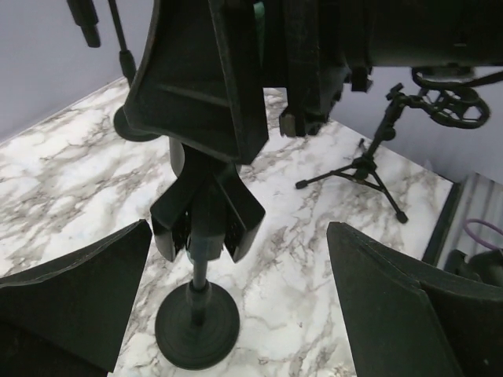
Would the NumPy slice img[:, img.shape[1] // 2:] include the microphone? No.
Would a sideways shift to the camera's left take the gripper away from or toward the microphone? Toward.
